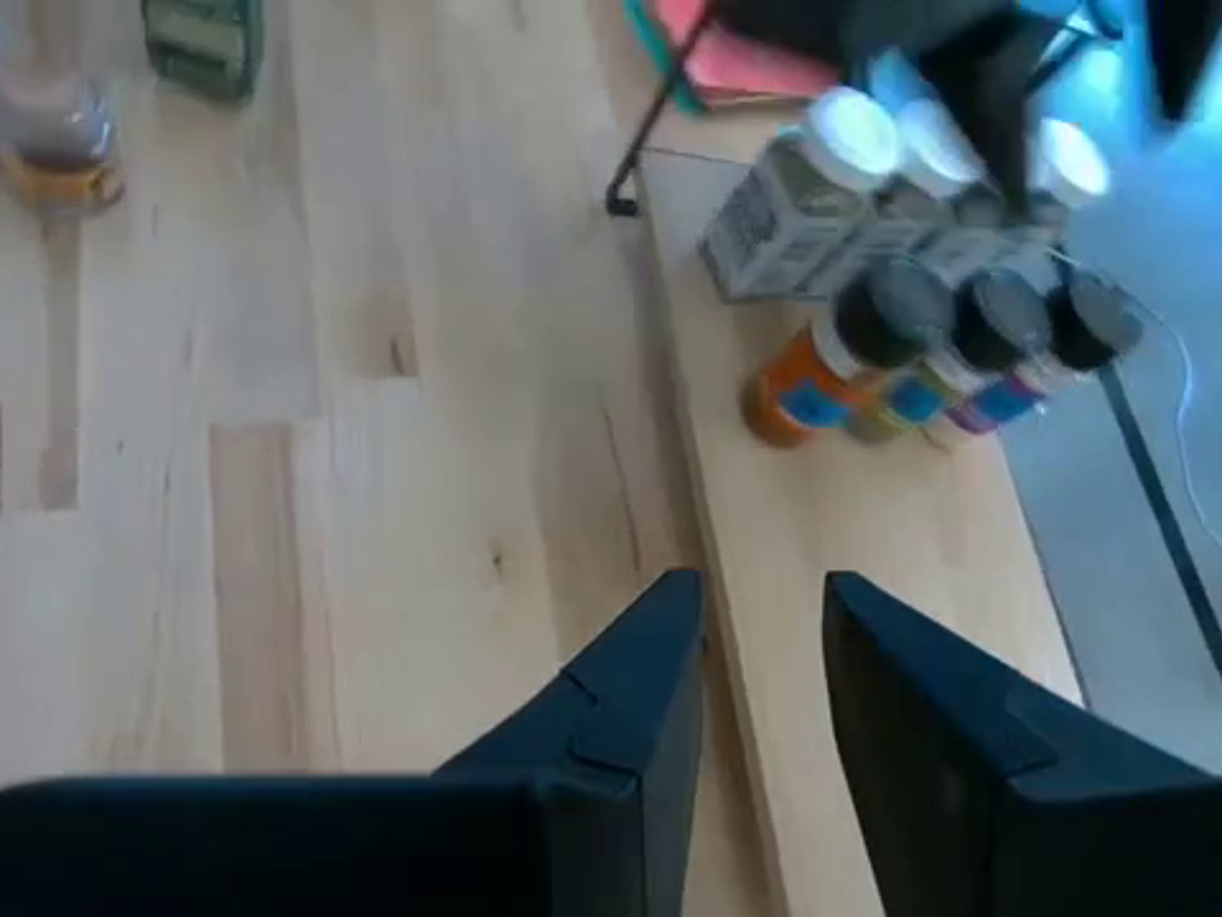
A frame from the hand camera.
Query: Suppose the black lid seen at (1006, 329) and a cup placed at the exact middle of the image trade positions. Which way does the black lid travel, right or left?
Result: left
Query: Left or right: which direction should I push the black lid to widen its gap from the photo's centre line?
Result: right
Query: To spot the orange jar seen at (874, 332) near the beginning of an edge-to-edge sweep of the photo, should the sweep begin at the left or right edge?
Result: right
Query: If the orange jar must end up exactly halfway across the photo, which way does it travel, right or left?
Result: left
